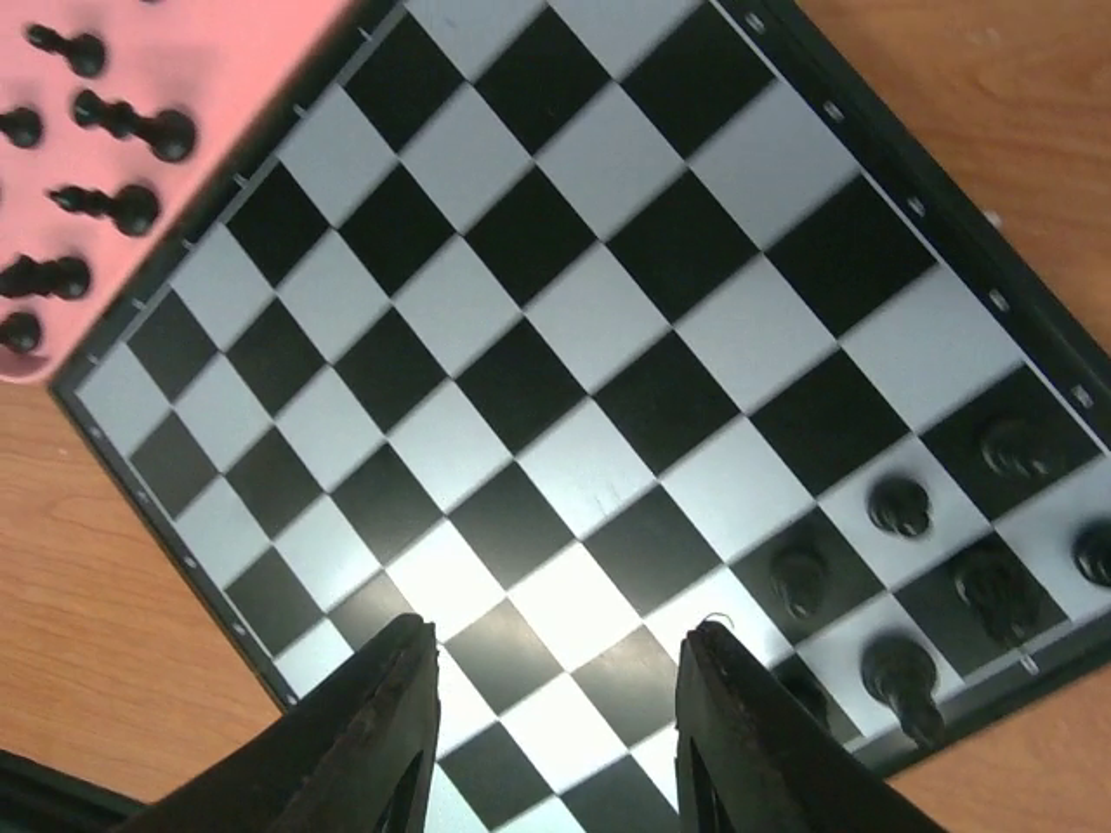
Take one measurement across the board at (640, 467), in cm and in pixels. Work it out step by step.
True size ≈ 27.5 cm
Opposite edges: (311, 83), (897, 767)
Size in the image = √((897 − 311)² + (767 − 83)²) = 901 px
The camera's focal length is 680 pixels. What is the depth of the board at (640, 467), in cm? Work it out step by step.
Distance from the camera = focal length × true size ÷ size in the image = 680 × 27.5 ÷ 901 = 20.8 cm
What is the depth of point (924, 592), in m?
0.186
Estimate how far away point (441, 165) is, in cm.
20.8
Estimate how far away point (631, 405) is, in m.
0.201
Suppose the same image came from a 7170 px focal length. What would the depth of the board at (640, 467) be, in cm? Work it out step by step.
Distance from the camera = focal length × true size ÷ size in the image = 7170 × 27.5 ÷ 901 = 218.8 cm
